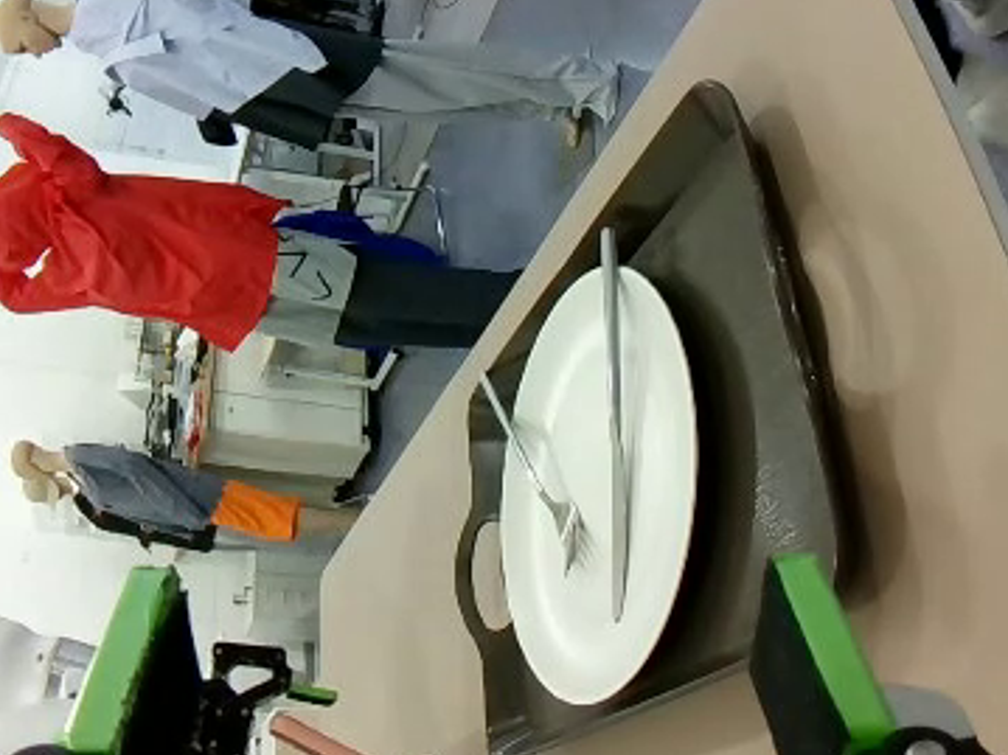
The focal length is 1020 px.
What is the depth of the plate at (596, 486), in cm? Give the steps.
Real size ≈ 21.7 cm
Edge pixels: (588, 701), (604, 333)
Size in pixels = √((604 - 588)² + (701 - 333)²) = 368 px
Distance from the camera = focal length × real size / size in pixels = 1020 × 21.7 / 368 = 60.1 cm
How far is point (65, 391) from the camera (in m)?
5.471
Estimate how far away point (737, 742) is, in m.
0.447
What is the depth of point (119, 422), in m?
5.530
